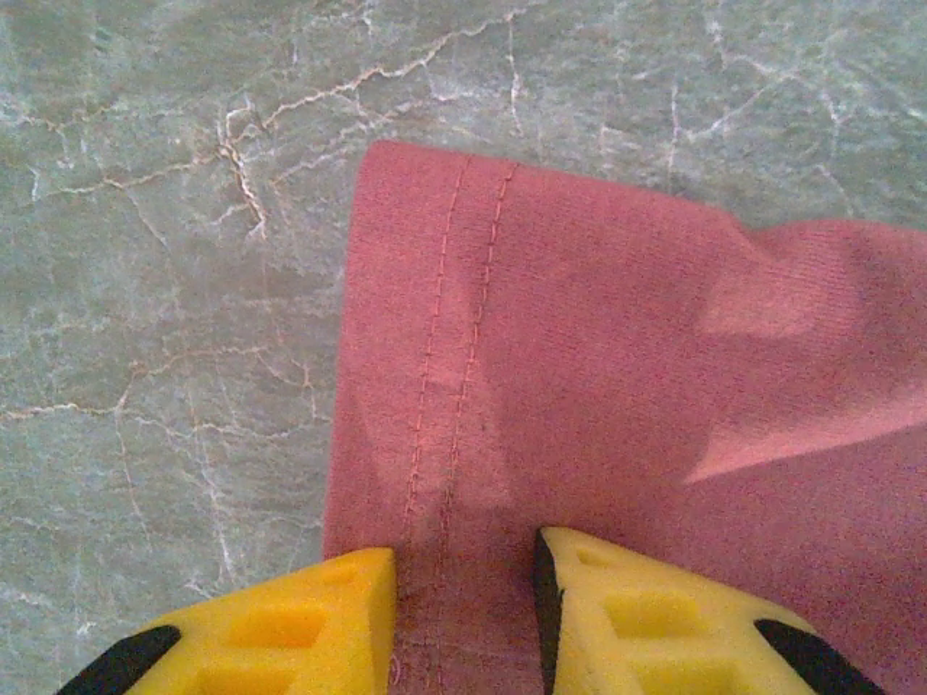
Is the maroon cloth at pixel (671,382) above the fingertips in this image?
Yes.
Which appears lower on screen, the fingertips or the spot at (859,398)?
The fingertips.
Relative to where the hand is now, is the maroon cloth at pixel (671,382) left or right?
Right.
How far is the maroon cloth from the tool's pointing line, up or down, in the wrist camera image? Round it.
Up: 3 cm.
